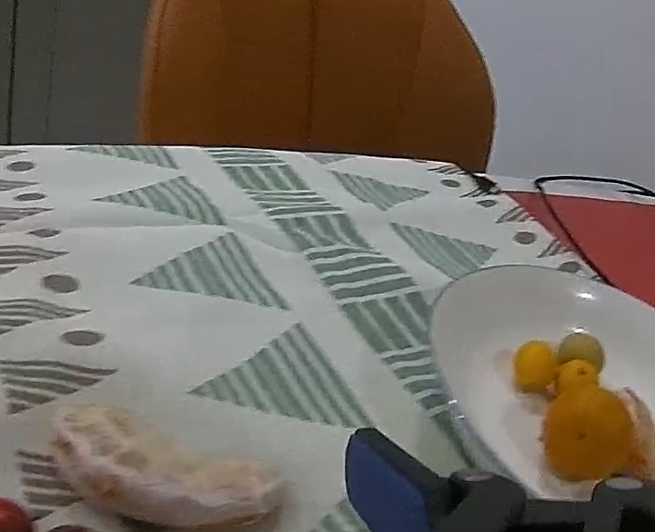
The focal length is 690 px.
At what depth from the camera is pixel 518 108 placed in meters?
1.23

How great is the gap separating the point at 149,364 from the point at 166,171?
0.662 feet

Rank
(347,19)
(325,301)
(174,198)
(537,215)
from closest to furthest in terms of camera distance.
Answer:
(325,301) → (174,198) → (537,215) → (347,19)

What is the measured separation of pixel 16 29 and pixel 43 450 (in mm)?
1470

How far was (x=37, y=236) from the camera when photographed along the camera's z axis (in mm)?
341

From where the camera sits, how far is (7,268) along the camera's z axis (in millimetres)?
312

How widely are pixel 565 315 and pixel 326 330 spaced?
0.462 ft

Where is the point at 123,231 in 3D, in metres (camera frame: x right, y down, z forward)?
(-0.112, -0.019, 0.369)

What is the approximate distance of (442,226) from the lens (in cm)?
47.9

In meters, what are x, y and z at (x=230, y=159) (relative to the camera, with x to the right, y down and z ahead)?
(-0.069, -0.078, 0.496)

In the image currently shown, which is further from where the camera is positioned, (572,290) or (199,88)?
(199,88)

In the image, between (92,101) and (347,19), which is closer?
(347,19)

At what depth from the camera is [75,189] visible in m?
0.40

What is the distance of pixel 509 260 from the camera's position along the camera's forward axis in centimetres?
46.3

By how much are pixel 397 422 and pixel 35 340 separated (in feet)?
0.53

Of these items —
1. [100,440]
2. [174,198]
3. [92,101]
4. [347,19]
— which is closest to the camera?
[100,440]

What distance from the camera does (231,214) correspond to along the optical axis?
41.2cm

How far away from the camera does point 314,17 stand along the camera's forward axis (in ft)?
2.56

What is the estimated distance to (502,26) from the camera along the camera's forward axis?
1.23m

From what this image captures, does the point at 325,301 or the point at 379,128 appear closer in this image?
the point at 325,301

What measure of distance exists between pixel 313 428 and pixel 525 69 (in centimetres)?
107.9

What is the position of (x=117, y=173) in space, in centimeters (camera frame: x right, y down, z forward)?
(-13.5, -6.1, 43.1)

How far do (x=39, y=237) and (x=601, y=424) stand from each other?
292mm
